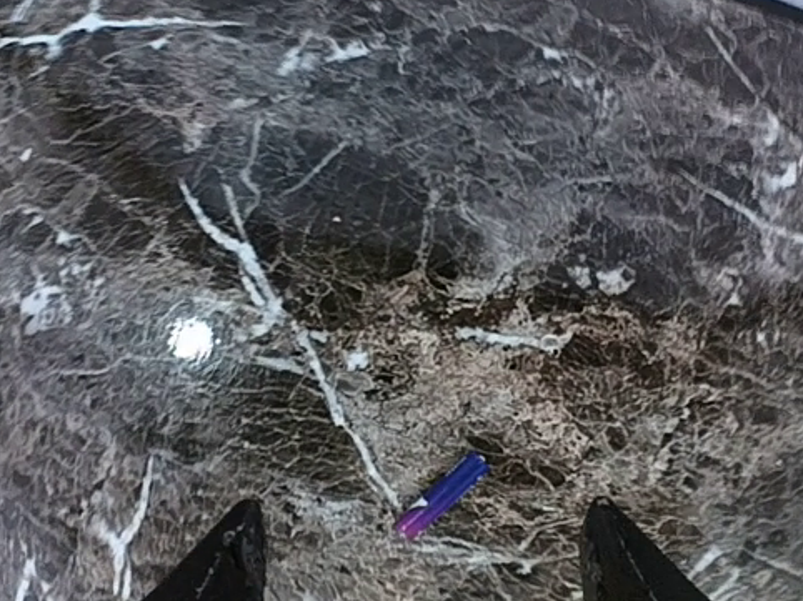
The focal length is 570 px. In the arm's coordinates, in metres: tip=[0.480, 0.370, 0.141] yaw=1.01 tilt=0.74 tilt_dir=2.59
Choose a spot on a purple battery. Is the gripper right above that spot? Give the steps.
Purple battery: at (453, 486)
Where the gripper would land: (428, 465)
Gap right in the picture ≈ 0.009 m
Gap up in the picture ≈ -0.007 m
Picture right, in the arm's axes = (cos(yaw), sin(yaw)) = (cos(1.01), sin(1.01)) = (0.532, 0.847)
Picture up, in the arm's axes = (-sin(yaw), cos(yaw)) = (-0.847, 0.532)
Move = gap right × picture right + gap up × picture up = 0.009 × (0.532, 0.847) + (-0.007) × (-0.847, 0.532) = (0.011, 0.004) m
Target = tip + move = (0.480, 0.370) + (0.011, 0.004) = (0.491, 0.374) m
Length of the move = √(0.011² + 0.004²) = 0.012 m
Lined up (within 0.02 m)? 0.012 < 0.02, so yes
